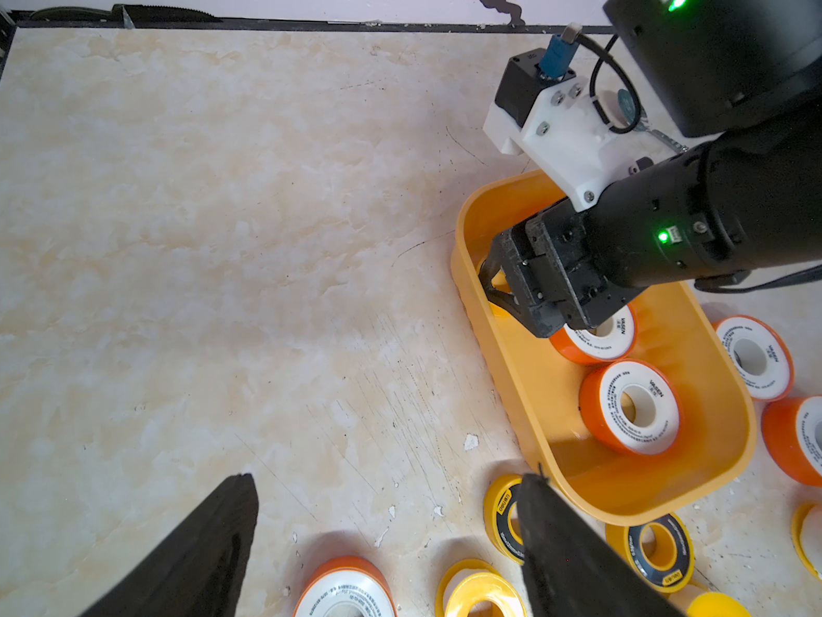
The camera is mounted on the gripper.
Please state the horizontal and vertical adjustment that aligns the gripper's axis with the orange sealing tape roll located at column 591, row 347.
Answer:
Right: 17.5cm and down: 7.4cm.
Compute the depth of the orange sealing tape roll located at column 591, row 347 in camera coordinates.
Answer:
28.7cm.
